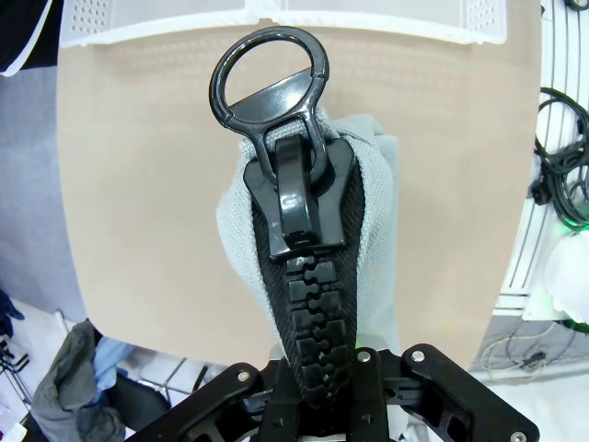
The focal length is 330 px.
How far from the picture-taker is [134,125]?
13.70 inches

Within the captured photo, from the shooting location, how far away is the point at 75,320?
1.752m

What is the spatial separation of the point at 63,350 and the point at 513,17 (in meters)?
1.829

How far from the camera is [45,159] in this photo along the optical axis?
1396 millimetres

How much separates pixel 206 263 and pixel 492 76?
393 mm

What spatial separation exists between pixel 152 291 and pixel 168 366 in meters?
1.562

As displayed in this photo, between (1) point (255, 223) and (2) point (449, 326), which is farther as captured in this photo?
(2) point (449, 326)

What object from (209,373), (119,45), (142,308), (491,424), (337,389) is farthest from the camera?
(209,373)

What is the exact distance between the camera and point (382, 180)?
0.341ft

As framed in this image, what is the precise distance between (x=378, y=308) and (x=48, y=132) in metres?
1.856

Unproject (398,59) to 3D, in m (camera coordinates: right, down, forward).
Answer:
(0.102, -0.167, 0.296)

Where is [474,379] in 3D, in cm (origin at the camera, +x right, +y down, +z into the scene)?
(5.4, 4.7, 8.4)

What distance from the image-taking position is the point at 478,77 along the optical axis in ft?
0.950

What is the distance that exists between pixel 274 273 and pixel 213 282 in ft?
1.075

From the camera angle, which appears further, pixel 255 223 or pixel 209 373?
pixel 209 373

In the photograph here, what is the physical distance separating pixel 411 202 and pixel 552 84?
0.350m

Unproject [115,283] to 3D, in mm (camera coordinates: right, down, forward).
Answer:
(-260, 82, 428)

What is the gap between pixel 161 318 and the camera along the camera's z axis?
1.432 ft

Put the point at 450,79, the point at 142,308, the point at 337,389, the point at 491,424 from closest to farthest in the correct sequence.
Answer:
the point at 491,424
the point at 337,389
the point at 450,79
the point at 142,308

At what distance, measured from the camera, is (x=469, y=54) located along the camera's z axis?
0.283 meters

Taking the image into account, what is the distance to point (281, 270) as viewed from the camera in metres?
0.095

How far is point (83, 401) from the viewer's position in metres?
1.137

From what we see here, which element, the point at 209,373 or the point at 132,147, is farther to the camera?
the point at 209,373
